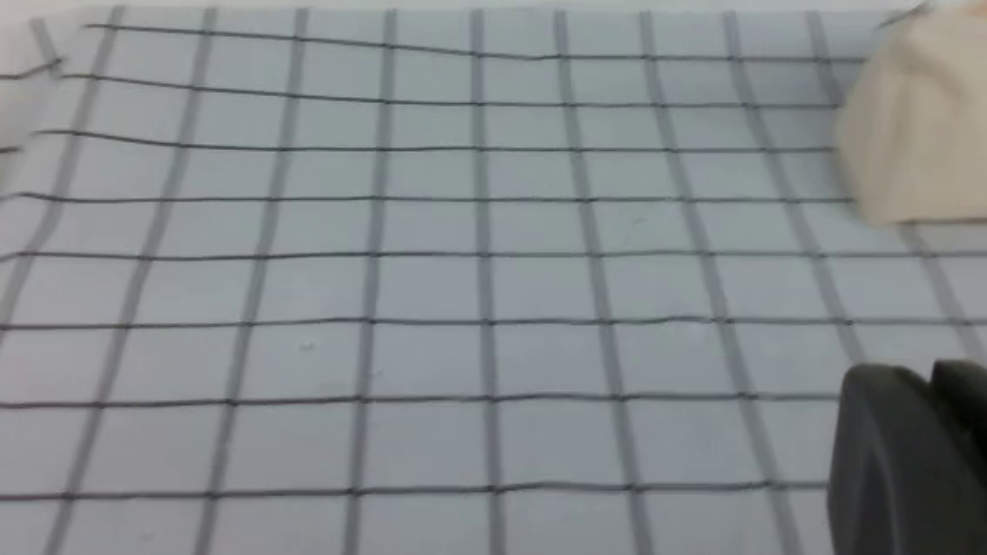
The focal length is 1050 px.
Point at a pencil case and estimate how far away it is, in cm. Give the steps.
Position in the image: (977, 117)
Endpoints: (953, 7), (953, 220)
Size in pixels = 220 - 7 = 213 px
True size ≈ 9.2 cm
Depth = focal length × true size / size in pixels = 1050 × 9.2 / 213 = 45.4 cm
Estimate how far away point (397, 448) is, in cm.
36.8
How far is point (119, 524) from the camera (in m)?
0.342
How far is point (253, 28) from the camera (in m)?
0.564
